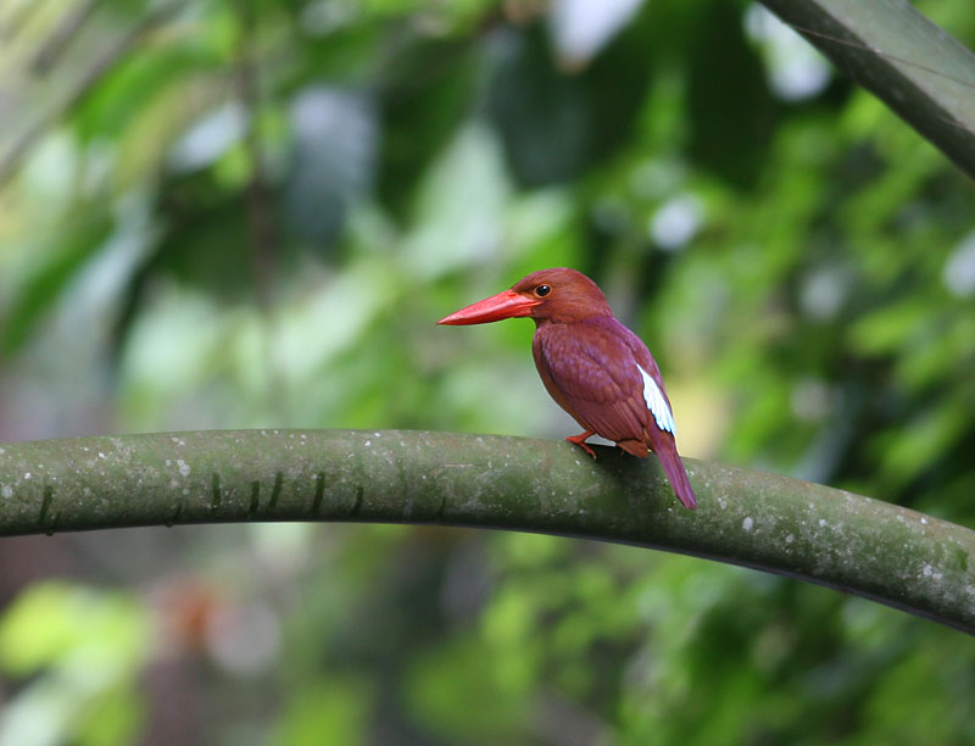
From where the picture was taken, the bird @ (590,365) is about 1010 millimetres away.
